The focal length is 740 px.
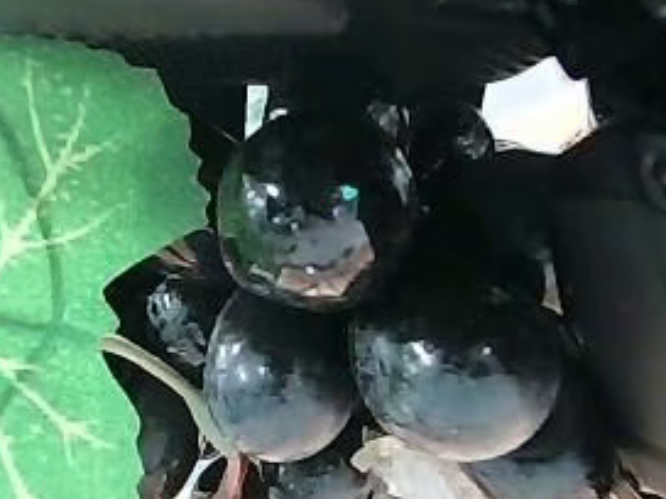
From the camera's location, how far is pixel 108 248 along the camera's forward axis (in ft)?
0.258

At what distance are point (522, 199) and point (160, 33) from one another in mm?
46

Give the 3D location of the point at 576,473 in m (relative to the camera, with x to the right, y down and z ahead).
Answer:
(0.027, 0.026, 0.087)

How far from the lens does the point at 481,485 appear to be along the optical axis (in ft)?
0.308

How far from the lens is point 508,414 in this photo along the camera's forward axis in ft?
0.258

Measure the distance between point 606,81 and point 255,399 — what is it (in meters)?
0.048

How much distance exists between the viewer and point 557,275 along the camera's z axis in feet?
0.276

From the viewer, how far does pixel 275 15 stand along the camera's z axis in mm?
65

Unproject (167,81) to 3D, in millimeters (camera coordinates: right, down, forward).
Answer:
(-20, -21, 91)

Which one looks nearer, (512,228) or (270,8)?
(270,8)

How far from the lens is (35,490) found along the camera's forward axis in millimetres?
72

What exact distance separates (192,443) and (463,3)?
7.1cm

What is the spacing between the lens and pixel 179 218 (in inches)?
3.36

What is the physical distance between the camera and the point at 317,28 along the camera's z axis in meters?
0.068

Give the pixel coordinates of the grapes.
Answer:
(366, 353)

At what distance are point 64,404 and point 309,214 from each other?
0.033m

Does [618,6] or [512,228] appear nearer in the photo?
[618,6]
